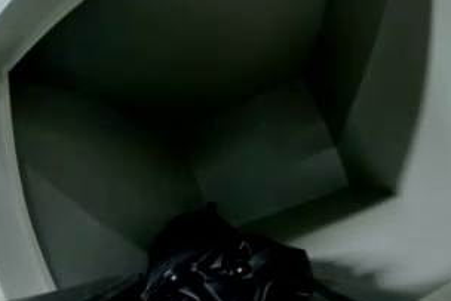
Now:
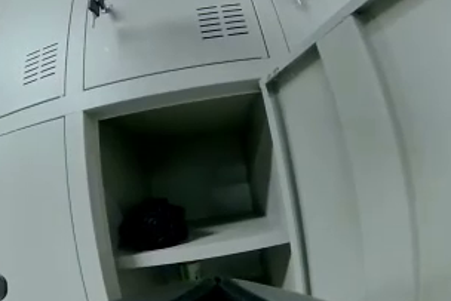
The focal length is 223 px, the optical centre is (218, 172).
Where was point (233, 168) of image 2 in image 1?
[308, 130]
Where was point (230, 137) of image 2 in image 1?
[293, 83]
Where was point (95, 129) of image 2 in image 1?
[3, 88]
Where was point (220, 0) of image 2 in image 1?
out of view
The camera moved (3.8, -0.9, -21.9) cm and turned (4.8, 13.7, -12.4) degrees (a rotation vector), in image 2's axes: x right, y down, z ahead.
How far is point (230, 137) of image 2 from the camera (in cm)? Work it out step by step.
In image 1: (293, 83)
Lens distortion: too large to triangulate
Depth by eye ≈ 67.6 cm
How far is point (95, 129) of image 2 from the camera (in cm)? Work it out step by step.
In image 1: (3, 88)
Lens distortion: too large to triangulate
Depth by eye ≈ 28.5 cm
